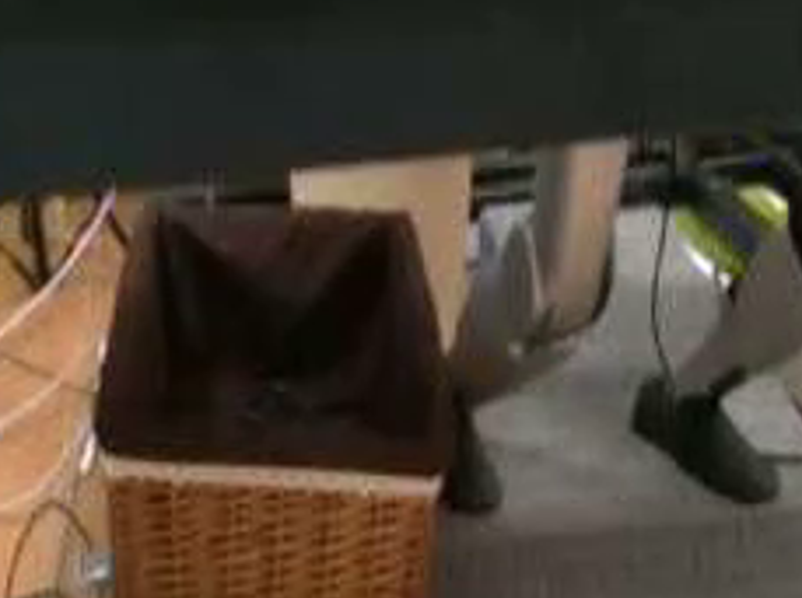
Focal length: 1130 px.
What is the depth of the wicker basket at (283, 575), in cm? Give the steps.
Actual size ≈ 28.7 cm
Endpoints: (116, 562), (430, 588)
Apparent size = √((430 − 116)² + (588 − 562)²) = 315 px
Depth = focal length × actual size ÷ apparent size = 1130 × 28.7 ÷ 315 = 103.0 cm
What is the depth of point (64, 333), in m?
1.945
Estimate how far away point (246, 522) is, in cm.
100.6
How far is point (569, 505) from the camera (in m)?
1.301
